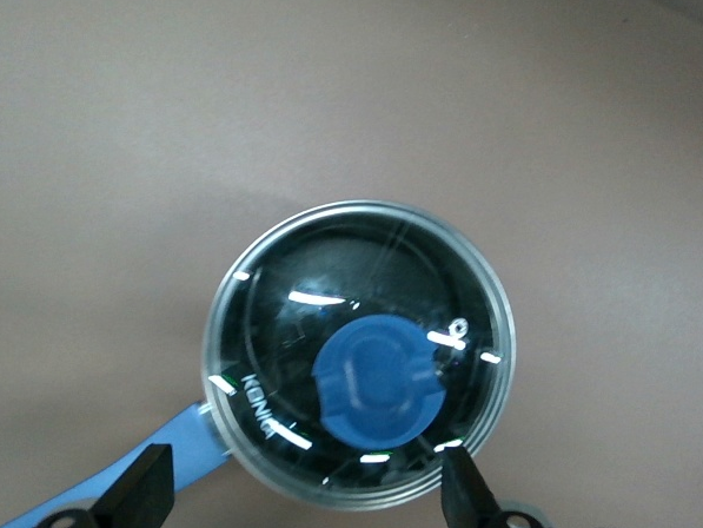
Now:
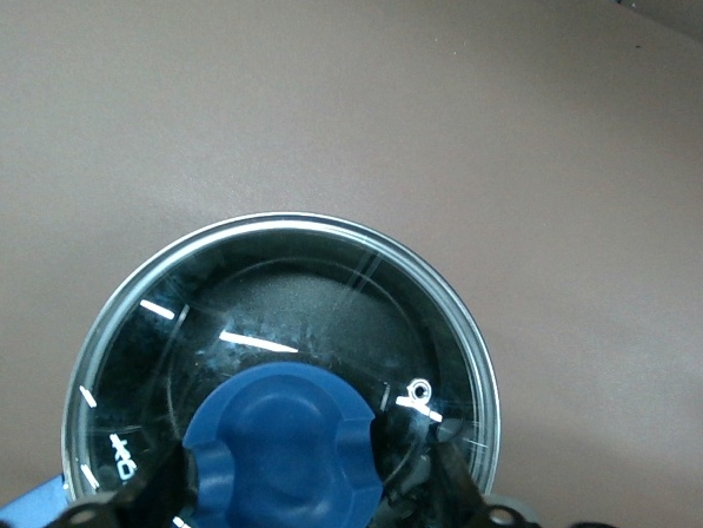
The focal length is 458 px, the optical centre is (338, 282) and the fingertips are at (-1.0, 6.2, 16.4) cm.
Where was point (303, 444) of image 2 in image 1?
[390, 369]
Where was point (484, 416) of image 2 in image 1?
[502, 344]
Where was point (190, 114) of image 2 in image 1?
[242, 105]
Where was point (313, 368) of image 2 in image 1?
[392, 318]
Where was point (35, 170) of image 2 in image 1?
[117, 163]
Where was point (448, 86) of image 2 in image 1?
[461, 67]
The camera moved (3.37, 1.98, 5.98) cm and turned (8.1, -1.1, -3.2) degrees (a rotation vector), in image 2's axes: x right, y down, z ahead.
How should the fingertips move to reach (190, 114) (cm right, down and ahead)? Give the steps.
In image 1: (242, 105)
Lens distortion: small
With the camera's turn undone = (242, 105) rotated by (-8.1, 1.1, 3.2) degrees = (263, 172)
Disparity in x = 263 − 190 = 73 px
Pixels from centre = 263 − 338 = -75 px
Depth = (focal length × move right − pixels from centre × move ahead) ÷ disparity = (458 × 3.37 − (-75) × 5.98) ÷ 73 = (1543.46 − (-448.5)) ÷ 73 = 1991.96 ÷ 73 = 27.3 cm
Right of the camera = (x − centre x) × depth ÷ focal length = (190 − 338) × 27.3 ÷ 458 = -8.8 cm
Down from the camera = (y − centre y) × depth ÷ focal length = (114 − 282) × 27.3 ÷ 458 = -10.0 cm
Offset = (right, down, depth) − fingertips = (-8.8, -10.0, 27.3) − (-1.0, 6.2, 16.4) = (-7.8, -16.2, 10.9) cm
Would closing now pinch that exact spot? no
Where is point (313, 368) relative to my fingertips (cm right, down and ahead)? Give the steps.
In image 1: (392, 318)
Lens distortion: small
With the camera's turn undone = (392, 318) rotated by (-8.1, 1.1, 3.2) degrees = (398, 388)
Disparity in x = 398 − 313 = 85 px
Pixels from centre = 398 − 338 = 60 px
Depth = (focal length × move right − pixels from centre × move ahead) ÷ disparity = (458 × 3.37 − 60 × 5.98) ÷ 85 = (1543.46 − 358.8) ÷ 85 = 1184.66 ÷ 85 = 13.9 cm
Right of the camera = (x − centre x) × depth ÷ focal length = (313 − 338) × 13.9 ÷ 458 = -0.8 cm
Down from the camera = (y − centre y) × depth ÷ focal length = (368 − 282) × 13.9 ÷ 458 = 2.6 cm
Offset = (right, down, depth) − fingertips = (-0.8, 2.6, 13.9) − (-1.0, 6.2, 16.4) = (0.2, -3.6, -2.5) cm
Would closing now pinch that exact spot? no
